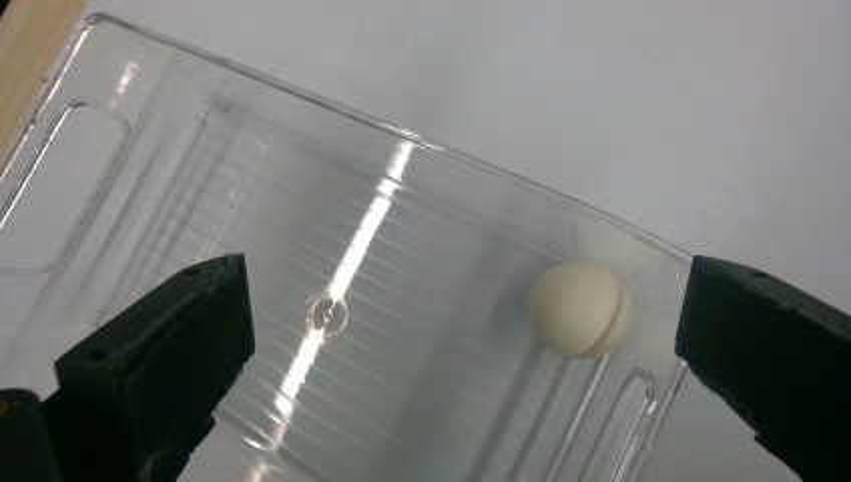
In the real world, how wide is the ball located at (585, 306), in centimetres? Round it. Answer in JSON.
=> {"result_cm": 4}
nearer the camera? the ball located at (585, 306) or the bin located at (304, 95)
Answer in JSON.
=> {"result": "ball"}
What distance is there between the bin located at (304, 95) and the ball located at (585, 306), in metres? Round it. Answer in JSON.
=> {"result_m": 0.19}
